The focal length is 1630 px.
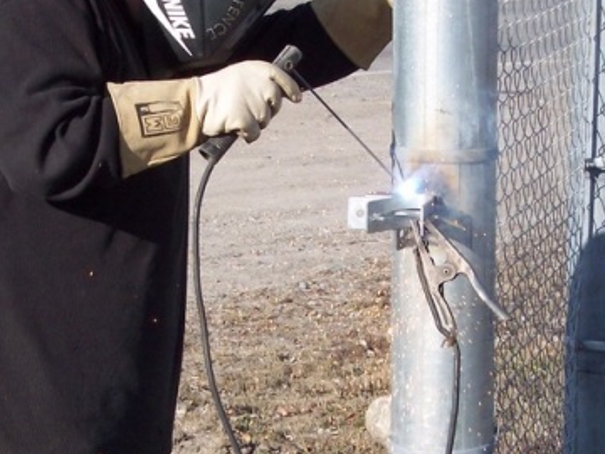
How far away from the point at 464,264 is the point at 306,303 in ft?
13.5

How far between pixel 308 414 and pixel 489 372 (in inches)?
99.2

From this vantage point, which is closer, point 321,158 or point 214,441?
point 214,441

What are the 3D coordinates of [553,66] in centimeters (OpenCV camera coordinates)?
(64, -41, 416)

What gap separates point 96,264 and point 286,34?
0.81 m

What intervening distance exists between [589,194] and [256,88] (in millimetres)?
1483

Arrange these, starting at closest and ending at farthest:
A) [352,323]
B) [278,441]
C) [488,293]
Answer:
[488,293], [278,441], [352,323]

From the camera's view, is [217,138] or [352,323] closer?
[217,138]

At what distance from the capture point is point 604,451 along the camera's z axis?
13.8 ft

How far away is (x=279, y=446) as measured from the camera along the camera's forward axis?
16.7ft

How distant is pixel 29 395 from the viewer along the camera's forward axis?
3039mm

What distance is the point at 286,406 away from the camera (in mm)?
5476

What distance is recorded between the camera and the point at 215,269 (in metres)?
7.52

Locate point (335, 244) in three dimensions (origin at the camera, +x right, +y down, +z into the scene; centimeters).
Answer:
(16, 9, 802)

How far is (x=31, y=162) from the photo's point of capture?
9.26 feet

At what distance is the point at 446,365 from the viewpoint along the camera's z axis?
286 centimetres

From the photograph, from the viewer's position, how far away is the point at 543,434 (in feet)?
13.9

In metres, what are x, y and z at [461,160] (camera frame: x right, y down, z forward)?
(0.27, -0.11, 2.81)

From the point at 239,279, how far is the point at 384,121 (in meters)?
4.76

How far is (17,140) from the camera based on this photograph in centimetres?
282

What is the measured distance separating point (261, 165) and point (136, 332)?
704cm

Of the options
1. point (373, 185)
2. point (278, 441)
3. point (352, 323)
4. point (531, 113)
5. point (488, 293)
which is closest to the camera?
point (488, 293)

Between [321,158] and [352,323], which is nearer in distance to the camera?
[352,323]
